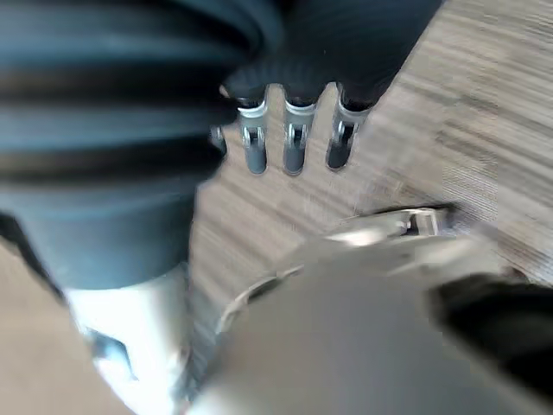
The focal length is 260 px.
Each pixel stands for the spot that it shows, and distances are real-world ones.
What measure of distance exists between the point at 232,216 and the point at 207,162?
30.24 inches

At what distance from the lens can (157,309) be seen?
0.08m

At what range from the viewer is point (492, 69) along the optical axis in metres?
0.56

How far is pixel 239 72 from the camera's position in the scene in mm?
74

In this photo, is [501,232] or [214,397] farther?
[501,232]

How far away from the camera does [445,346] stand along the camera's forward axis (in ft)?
0.27

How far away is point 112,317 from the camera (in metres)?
0.07

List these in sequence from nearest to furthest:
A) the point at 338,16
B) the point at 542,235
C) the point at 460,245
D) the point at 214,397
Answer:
the point at 338,16 → the point at 214,397 → the point at 460,245 → the point at 542,235

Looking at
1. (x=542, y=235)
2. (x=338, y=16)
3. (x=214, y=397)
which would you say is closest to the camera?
(x=338, y=16)

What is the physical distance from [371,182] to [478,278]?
57.8cm

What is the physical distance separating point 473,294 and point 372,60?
0.328ft

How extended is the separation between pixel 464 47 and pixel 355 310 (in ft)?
2.48

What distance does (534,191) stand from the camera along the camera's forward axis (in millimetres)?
536

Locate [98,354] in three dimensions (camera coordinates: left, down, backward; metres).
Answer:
(0.053, 0.042, -0.080)

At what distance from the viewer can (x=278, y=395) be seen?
78 millimetres

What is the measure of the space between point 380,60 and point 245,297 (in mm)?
99

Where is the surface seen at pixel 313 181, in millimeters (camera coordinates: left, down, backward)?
(-121, -99, -723)

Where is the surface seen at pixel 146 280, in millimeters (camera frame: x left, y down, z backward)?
(34, 17, -71)

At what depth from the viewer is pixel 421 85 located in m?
0.61

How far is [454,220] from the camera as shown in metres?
0.59

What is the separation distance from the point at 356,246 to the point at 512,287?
2.57 inches

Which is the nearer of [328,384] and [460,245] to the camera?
[328,384]

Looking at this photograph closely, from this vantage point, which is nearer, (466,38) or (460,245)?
(460,245)
